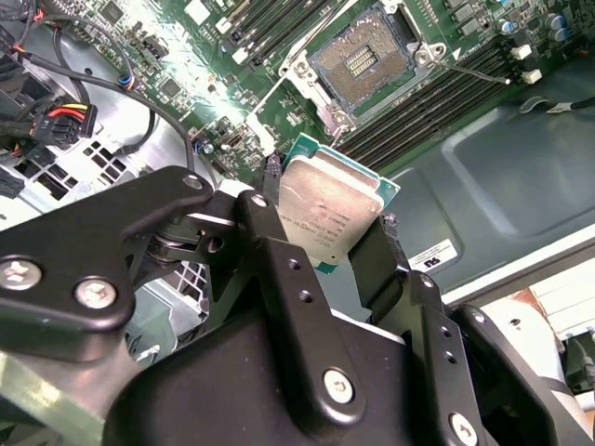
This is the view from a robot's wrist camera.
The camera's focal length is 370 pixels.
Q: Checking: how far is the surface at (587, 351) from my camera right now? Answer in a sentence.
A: From where the picture was taken, the surface at (587, 351) is about 43.8 cm away.
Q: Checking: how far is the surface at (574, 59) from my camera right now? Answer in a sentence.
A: From where the picture was taken, the surface at (574, 59) is about 25.5 cm away.
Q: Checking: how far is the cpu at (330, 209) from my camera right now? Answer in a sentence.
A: From where the picture was taken, the cpu at (330, 209) is about 14.9 cm away.
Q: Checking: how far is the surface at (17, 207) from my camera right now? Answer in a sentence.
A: From where the picture was taken, the surface at (17, 207) is about 24.0 cm away.
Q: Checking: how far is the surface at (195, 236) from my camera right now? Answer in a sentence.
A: From where the picture was taken, the surface at (195, 236) is about 10.6 cm away.
